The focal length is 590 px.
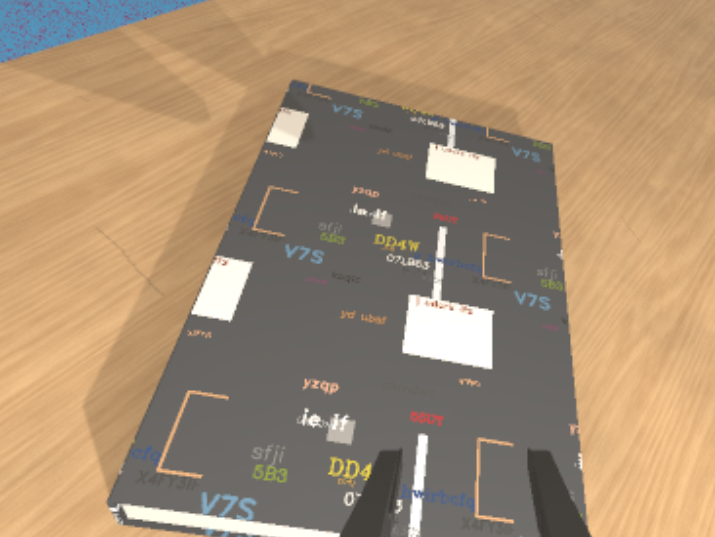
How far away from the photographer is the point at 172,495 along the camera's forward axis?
0.200 meters

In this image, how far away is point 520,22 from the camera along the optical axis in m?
0.470

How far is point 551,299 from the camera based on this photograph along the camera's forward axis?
0.264 meters

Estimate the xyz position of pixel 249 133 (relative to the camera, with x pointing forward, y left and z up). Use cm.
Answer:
(33.8, 5.8, 7.5)

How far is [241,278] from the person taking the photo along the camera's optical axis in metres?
0.251

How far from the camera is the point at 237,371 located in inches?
8.91

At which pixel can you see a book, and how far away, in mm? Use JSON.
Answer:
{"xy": [372, 344], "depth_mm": 239}

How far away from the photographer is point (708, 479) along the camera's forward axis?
24.5 centimetres

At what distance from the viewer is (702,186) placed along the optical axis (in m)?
0.370

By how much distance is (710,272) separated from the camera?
0.321 metres
